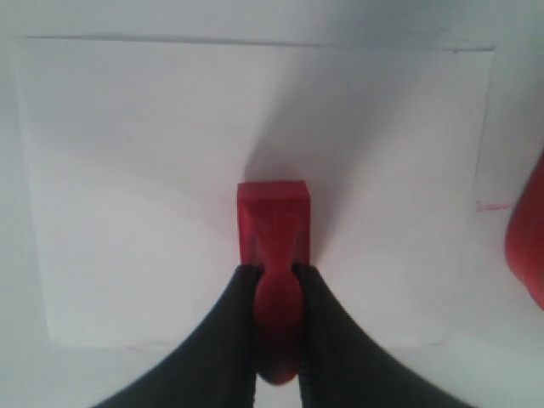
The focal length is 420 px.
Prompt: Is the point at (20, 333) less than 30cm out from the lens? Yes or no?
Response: Yes

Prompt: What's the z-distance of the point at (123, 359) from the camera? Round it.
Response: The camera is 16cm from the point at (123, 359).

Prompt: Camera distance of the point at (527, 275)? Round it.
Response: Maybe 14cm.

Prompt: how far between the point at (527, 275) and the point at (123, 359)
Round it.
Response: Roughly 14cm in a straight line.

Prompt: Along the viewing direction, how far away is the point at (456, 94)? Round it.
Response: About 13cm.

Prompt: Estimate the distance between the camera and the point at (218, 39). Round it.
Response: 13cm or so.

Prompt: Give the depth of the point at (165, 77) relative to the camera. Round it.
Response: Roughly 13cm from the viewpoint.

